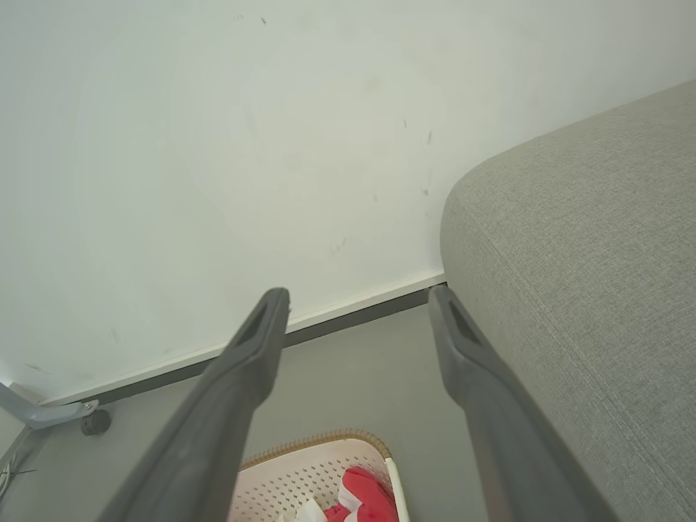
In this image, the point at (327, 346) is behind the basket seen at (314, 470) by roughly 31.5cm.
Out of the point at (589, 25) and the point at (336, 263), the one further from the camera is the point at (336, 263).
In this image, the depth of the point at (673, 433) is roughly 16.0cm.
The camera is separated from the point at (352, 253) by 71.5cm.
Relative to the point at (199, 479), the point at (343, 456) is further back by 40.1cm.
Between the point at (199, 479) and the basket seen at (314, 470), the distance is 49.3cm.
